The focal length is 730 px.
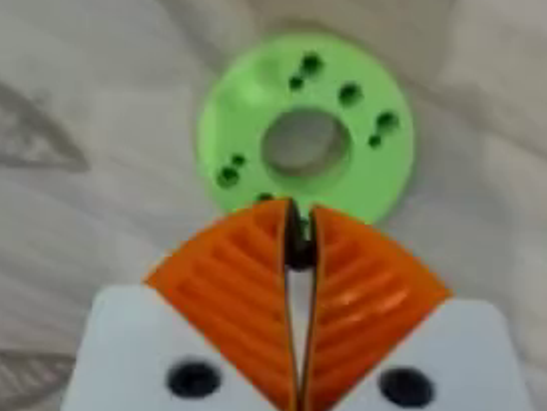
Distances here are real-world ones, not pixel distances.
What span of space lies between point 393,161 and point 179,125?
9.3cm

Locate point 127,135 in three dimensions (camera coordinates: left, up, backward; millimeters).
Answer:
(64, 31, -318)

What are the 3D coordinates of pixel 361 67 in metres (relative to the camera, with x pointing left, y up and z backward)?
(-0.034, 0.054, -0.285)

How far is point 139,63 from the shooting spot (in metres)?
0.305

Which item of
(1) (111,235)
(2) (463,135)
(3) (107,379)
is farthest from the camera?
(1) (111,235)

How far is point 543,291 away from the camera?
13.76 inches

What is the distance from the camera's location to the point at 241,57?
293mm

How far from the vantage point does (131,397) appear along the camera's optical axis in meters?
0.134

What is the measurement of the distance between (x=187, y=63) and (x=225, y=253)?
150mm

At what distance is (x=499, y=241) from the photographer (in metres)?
0.339

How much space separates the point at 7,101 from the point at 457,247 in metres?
0.211

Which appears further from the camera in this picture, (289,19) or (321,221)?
(289,19)

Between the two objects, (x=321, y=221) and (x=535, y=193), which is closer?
(x=321, y=221)

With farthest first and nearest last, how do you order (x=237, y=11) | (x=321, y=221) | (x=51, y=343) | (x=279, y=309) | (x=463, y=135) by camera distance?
(x=51, y=343), (x=463, y=135), (x=237, y=11), (x=321, y=221), (x=279, y=309)

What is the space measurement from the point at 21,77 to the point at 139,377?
20.7 cm

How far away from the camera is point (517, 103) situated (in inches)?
12.23

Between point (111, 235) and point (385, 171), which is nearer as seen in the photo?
point (385, 171)

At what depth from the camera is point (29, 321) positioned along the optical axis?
1.176 feet

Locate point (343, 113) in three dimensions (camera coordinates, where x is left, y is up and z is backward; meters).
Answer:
(-0.028, 0.037, -0.292)

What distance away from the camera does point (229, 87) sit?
288mm

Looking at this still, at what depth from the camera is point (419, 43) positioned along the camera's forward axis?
0.983ft

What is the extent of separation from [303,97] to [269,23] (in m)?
0.035
